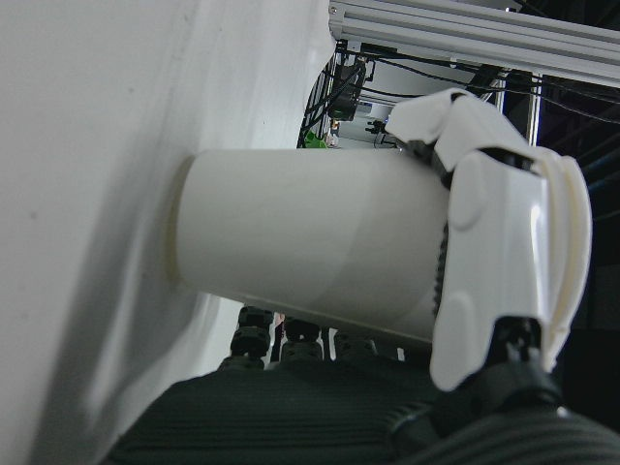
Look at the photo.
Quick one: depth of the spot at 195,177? 0.155m
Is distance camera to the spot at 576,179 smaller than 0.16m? yes
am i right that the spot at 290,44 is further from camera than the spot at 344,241 yes
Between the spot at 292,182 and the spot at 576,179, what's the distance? 0.079m
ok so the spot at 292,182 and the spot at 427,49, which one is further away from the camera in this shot the spot at 427,49
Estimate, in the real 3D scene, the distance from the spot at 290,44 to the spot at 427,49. 0.284m
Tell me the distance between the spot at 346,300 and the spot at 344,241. 0.017m
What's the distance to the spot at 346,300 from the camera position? 0.129m
